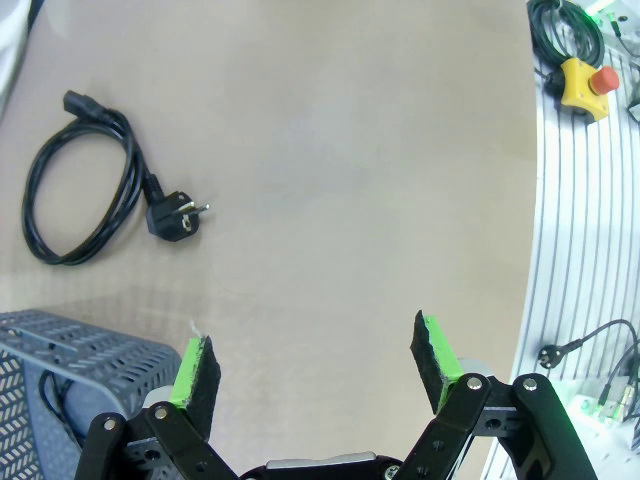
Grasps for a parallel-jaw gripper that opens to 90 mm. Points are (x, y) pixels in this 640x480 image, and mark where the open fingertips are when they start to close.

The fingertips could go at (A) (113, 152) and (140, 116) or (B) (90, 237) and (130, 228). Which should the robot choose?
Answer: A

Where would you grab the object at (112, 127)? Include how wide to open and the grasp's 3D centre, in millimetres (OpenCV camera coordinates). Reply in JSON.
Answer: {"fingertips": [[98, 213], [122, 253]], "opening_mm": 46, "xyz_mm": [-190, -11, 289]}

